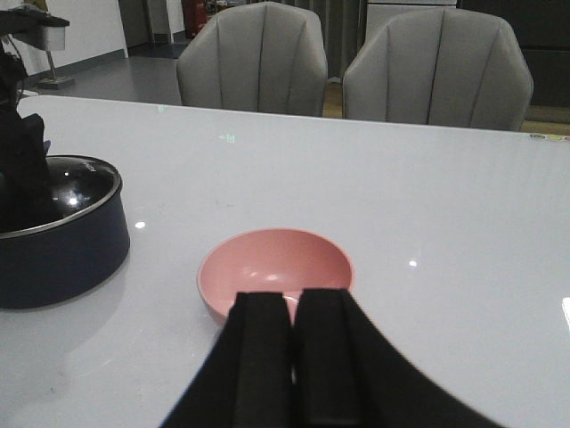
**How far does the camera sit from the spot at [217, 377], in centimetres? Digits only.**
8.2

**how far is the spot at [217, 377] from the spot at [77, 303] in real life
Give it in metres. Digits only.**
0.404

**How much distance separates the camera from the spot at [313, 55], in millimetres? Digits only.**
1284

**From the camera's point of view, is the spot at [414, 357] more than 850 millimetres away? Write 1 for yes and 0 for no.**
0

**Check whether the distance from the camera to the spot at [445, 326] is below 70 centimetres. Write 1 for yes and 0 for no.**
1

